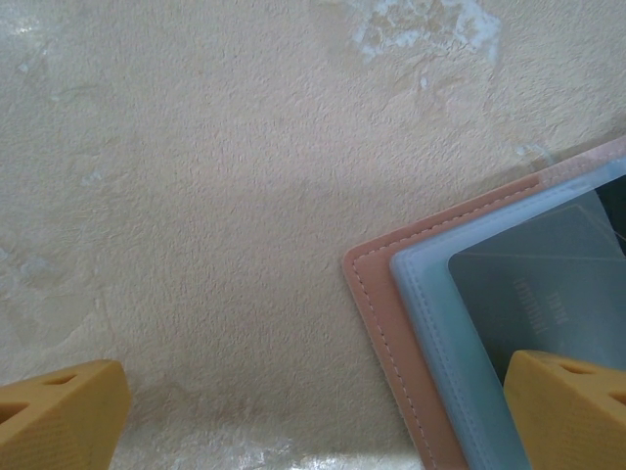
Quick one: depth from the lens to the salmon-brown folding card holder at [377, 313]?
106 millimetres
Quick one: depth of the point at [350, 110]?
106 millimetres
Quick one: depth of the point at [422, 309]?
99 millimetres
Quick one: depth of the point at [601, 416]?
64 millimetres
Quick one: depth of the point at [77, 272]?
104 millimetres
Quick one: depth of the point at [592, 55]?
108 millimetres
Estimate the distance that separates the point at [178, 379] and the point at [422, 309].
68 millimetres
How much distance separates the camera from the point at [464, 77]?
107 millimetres
